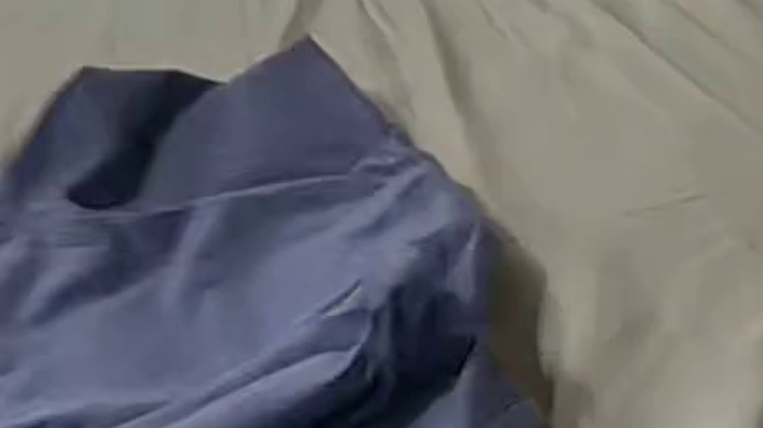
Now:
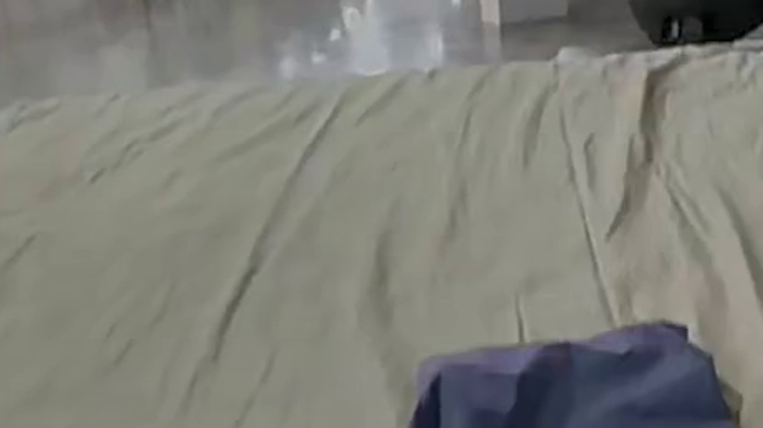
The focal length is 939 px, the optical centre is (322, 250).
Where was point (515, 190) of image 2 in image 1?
[174, 22]
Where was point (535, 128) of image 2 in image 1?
out of view
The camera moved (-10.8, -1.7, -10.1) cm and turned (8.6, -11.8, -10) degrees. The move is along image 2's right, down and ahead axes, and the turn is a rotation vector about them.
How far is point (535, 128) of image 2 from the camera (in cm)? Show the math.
Match in image 1: out of view, so can't triangulate
Depth by eye ≈ 90.3 cm
